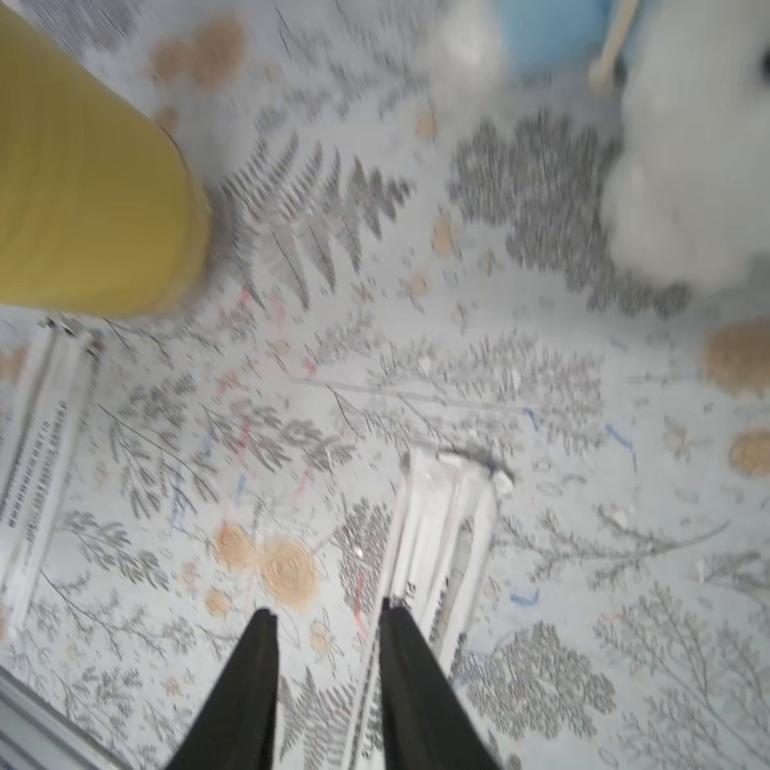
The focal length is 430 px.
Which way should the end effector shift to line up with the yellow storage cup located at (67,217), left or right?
left
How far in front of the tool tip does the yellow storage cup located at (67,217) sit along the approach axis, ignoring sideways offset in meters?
0.119
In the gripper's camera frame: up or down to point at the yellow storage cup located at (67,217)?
up
